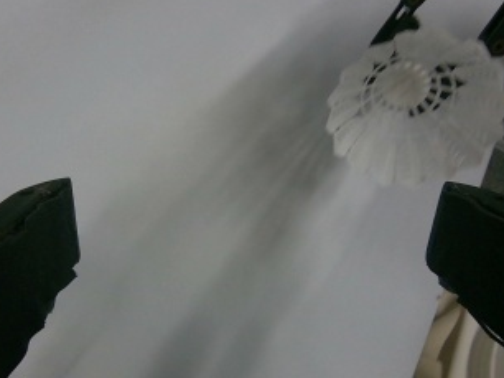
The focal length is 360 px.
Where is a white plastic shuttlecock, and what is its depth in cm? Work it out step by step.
Location: (420, 101)
Opposite edges: (404, 32), (432, 178)
Span in pixels = √((432 - 404)² + (178 - 32)²) = 149 px
Actual span ≈ 6.4 cm
Distance = focal length · actual span / span in pixels = 360 · 6.4 / 149 = 15.5 cm
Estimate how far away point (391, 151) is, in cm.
16.5
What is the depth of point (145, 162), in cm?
24.6
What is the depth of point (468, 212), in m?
0.077
